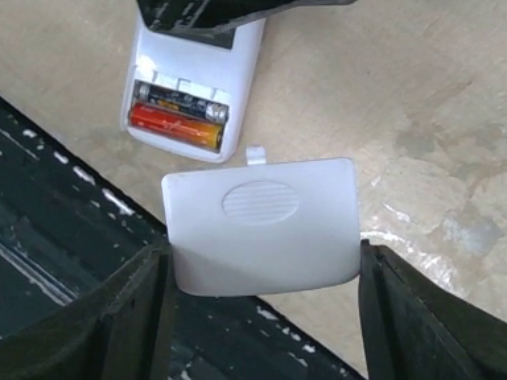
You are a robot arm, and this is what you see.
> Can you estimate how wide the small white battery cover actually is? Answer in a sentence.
For the small white battery cover, the width is 4.8 centimeters.
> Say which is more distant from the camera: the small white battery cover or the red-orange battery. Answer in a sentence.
Checking the small white battery cover against the red-orange battery, the farther from the camera turns out to be the red-orange battery.
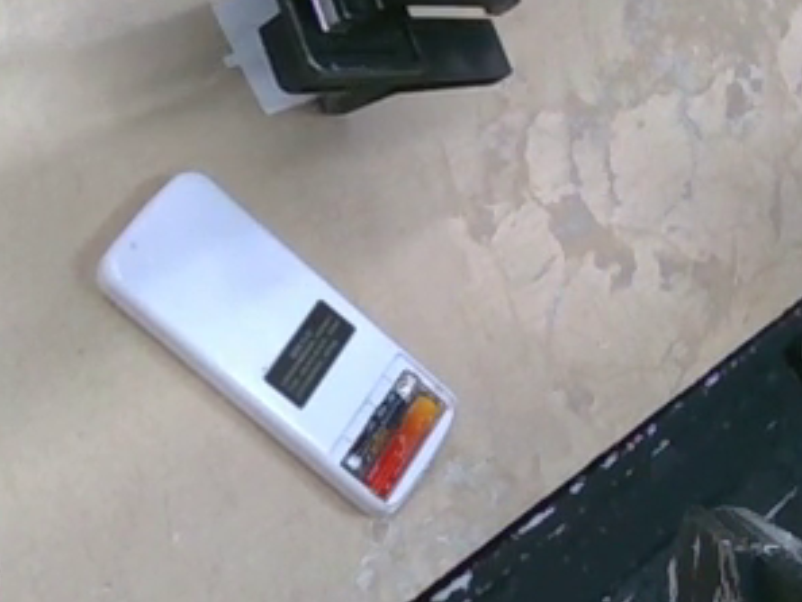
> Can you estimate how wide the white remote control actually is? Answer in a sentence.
For the white remote control, the width is 5.3 centimeters.
